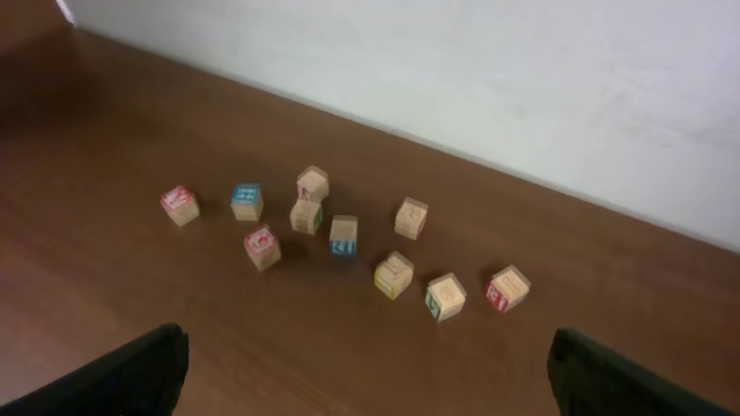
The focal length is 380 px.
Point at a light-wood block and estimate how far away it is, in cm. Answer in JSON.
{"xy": [412, 213], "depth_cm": 46.6}
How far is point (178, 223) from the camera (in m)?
0.48
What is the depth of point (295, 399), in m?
0.35
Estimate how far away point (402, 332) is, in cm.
39.9
